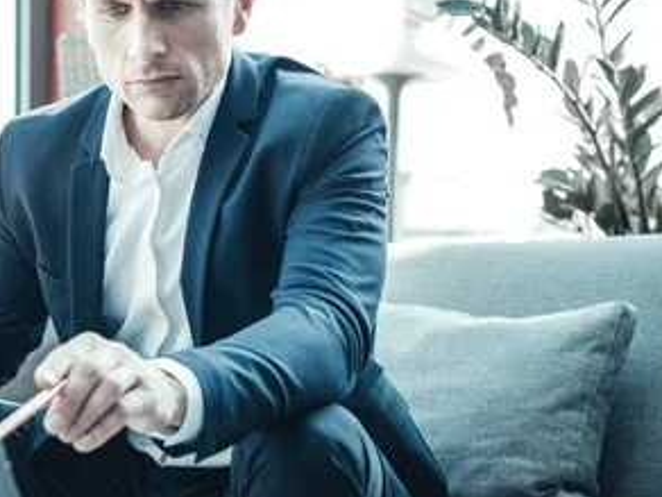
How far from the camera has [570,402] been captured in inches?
84.6

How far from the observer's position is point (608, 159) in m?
2.92

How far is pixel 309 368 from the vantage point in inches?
60.5

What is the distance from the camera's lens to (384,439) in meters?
1.86

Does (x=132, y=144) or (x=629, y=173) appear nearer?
(x=132, y=144)

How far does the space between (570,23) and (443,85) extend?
24.2 inches

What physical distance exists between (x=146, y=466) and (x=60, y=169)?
354 millimetres

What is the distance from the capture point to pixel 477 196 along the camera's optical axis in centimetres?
484

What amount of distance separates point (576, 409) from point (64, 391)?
111cm

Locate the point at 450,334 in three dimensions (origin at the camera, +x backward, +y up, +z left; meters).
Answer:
(-2.29, -0.12, -0.16)

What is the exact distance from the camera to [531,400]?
2.15 meters

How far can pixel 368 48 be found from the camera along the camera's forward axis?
13.2 feet

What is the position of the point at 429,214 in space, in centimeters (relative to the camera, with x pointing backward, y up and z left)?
(-468, 9, -27)

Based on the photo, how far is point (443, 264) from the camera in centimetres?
249

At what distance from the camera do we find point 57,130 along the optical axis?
1941 mm

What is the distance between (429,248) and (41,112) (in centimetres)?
76

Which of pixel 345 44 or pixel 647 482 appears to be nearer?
pixel 647 482

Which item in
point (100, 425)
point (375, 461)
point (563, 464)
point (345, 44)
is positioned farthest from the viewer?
point (345, 44)

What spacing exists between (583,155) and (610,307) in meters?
0.77

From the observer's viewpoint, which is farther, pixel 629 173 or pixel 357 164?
pixel 629 173

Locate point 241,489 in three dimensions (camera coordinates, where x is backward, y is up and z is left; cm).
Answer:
(-163, -23, 9)

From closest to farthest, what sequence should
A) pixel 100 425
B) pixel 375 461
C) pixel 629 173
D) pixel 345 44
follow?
1. pixel 100 425
2. pixel 375 461
3. pixel 629 173
4. pixel 345 44

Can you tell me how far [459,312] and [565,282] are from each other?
0.56 ft
